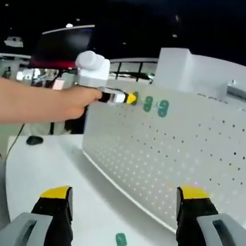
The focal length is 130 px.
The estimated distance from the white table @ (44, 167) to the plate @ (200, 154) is 0.52 meters.
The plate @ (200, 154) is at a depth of 0.24 meters.
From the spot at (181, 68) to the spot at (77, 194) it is 2.83 meters.
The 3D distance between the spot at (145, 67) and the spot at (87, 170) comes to 4.00 meters.
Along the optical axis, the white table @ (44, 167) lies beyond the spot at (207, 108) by 0.17 meters.
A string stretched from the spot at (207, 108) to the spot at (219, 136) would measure 0.07 meters.
